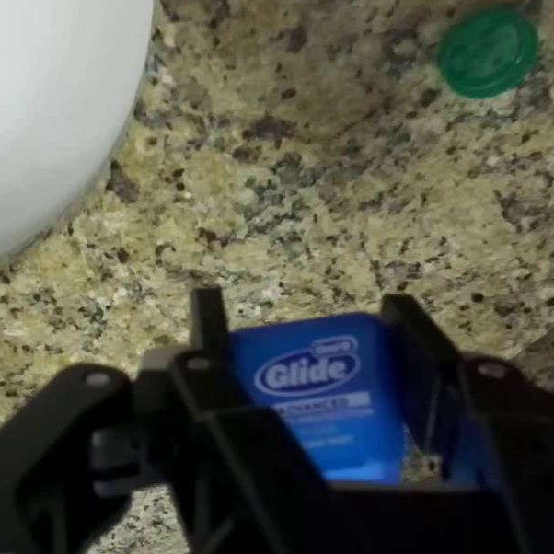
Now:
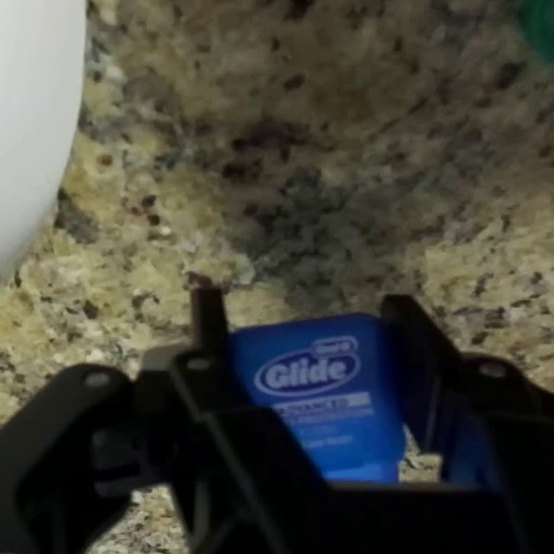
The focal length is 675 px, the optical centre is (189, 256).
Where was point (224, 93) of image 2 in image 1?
[240, 98]
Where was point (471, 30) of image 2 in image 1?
[406, 66]
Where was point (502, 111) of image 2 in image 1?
[424, 121]
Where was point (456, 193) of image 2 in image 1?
[392, 177]
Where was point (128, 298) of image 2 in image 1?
[152, 247]
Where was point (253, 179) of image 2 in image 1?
[254, 160]
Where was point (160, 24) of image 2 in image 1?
[203, 48]
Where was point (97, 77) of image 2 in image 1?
[154, 82]
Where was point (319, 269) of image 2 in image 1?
[294, 229]
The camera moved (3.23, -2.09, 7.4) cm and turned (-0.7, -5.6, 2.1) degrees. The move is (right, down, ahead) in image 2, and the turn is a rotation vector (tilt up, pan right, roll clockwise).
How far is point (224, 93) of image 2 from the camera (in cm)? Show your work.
Same point in image 1: (240, 98)
Lens distortion: small
With the camera's turn undone = (240, 98) rotated by (0.7, 5.6, -2.1) degrees = (301, 84)
Disparity in x = 301 − 224 = 77 px
Pixels from centre = 301 − 189 = 112 px
Depth = (focal length × move right − pixels from centre × move ahead) ÷ disparity = (675 × 3.23 − 112 × 7.4) ÷ 77 = (2180.25 − 828.8) ÷ 77 = 1351.45 ÷ 77 = 17.6 cm
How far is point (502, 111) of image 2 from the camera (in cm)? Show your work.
Same point in image 1: (424, 121)
Lens distortion: small
With the camera's turn undone = (424, 121) rotated by (0.7, 5.6, -2.1) degrees = (496, 97)
Disparity in y = 97 − 111 = -14 px
Pixels from centre = 97 − 256 = -159 px
Depth = (focal length × move down − pixels from centre × move ahead) ÷ disparity = (675 × (-2.09) − (-159) × 7.4) ÷ (-14) = (-1410.75 − (-1176.6)) ÷ (-14) = -234.15 ÷ (-14) = 16.7 cm
